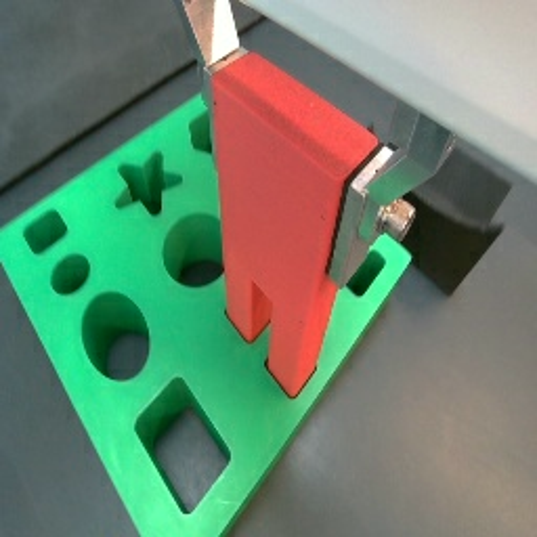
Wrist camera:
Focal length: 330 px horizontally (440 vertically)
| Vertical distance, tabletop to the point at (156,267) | 48 mm |
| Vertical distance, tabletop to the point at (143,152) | 45 mm |
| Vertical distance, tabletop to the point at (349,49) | 211 mm |
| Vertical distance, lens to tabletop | 252 mm |
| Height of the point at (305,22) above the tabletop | 211 mm |
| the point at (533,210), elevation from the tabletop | 0 mm |
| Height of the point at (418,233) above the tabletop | 31 mm |
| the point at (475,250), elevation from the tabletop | 52 mm |
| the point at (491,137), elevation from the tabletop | 212 mm |
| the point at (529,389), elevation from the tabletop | 0 mm |
